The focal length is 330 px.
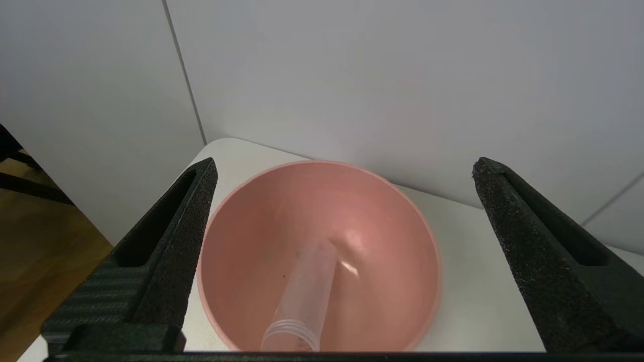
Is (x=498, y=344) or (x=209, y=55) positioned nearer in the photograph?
(x=498, y=344)

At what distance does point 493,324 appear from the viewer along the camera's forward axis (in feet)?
0.831

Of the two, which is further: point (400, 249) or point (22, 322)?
point (22, 322)

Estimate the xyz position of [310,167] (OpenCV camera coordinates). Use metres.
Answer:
(-0.007, -0.009, 0.257)

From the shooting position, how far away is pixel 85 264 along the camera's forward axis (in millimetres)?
1122

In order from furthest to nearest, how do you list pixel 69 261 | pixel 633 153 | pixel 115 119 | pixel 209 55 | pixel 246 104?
pixel 69 261, pixel 115 119, pixel 246 104, pixel 209 55, pixel 633 153

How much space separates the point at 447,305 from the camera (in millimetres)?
262

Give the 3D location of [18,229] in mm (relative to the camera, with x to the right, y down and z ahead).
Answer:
(-1131, 192, 1211)

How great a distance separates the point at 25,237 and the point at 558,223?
5.271ft

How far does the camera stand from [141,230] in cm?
8.3

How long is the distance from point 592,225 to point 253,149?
348mm

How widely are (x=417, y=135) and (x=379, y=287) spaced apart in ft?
0.450

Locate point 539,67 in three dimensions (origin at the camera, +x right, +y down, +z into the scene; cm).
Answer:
(15.0, -7.5, 21.8)

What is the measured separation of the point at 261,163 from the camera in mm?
359

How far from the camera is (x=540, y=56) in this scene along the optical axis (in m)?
0.213

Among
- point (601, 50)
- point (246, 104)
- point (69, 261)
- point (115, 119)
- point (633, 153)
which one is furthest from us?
point (69, 261)

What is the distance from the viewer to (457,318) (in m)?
0.255

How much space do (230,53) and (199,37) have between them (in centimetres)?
3.0

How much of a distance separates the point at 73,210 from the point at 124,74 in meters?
1.214

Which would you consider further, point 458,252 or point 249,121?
point 249,121

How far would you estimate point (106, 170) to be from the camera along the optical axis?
540 millimetres

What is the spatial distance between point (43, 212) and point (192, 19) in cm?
140.9

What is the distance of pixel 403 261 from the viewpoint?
232 mm
